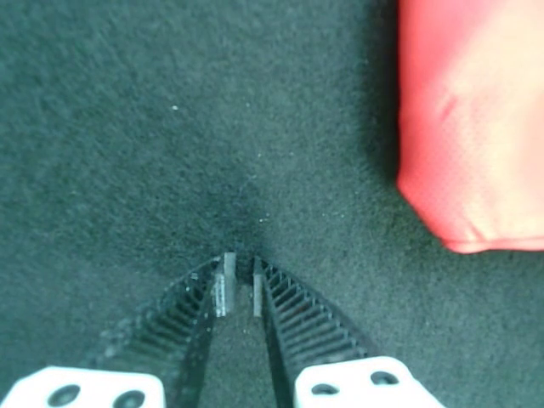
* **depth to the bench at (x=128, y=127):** 14 cm
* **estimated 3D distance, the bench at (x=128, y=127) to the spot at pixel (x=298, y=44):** 7 cm
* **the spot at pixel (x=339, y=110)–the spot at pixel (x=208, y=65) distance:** 5 cm
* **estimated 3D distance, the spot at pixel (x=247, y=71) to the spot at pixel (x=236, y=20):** 2 cm
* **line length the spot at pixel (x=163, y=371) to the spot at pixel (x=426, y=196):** 11 cm
